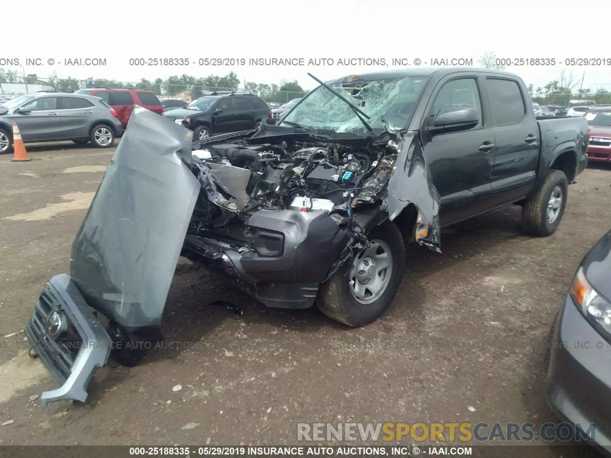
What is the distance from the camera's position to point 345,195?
2.97 meters

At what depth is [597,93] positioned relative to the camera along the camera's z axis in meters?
27.9

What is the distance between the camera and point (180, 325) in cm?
332

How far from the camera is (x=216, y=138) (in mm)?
4227

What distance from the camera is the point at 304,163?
130 inches

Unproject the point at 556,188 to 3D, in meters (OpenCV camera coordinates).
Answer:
(3.07, -0.49, 5.29)

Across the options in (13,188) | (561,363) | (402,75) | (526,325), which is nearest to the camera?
(561,363)

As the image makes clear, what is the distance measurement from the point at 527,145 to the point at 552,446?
3360 mm

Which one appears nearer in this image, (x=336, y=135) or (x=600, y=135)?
(x=336, y=135)

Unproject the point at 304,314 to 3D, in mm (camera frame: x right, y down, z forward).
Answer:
(-9, 687, 3477)

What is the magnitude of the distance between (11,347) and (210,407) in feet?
5.28

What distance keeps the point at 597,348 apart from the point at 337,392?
137cm

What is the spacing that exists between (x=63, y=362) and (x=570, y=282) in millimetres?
2914

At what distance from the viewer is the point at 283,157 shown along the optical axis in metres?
3.61

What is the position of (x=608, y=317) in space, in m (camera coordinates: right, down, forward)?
(1.35, 0.40, 1.92)

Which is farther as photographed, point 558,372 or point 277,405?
point 277,405

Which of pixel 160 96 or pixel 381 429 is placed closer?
pixel 381 429

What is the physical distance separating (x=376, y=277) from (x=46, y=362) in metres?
2.27

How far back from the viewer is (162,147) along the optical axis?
2.74 metres

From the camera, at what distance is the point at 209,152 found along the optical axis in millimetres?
3721

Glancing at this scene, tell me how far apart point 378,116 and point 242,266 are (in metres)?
1.90

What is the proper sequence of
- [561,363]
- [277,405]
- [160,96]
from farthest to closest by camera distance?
1. [160,96]
2. [277,405]
3. [561,363]

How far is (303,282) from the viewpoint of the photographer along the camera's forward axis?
2820mm
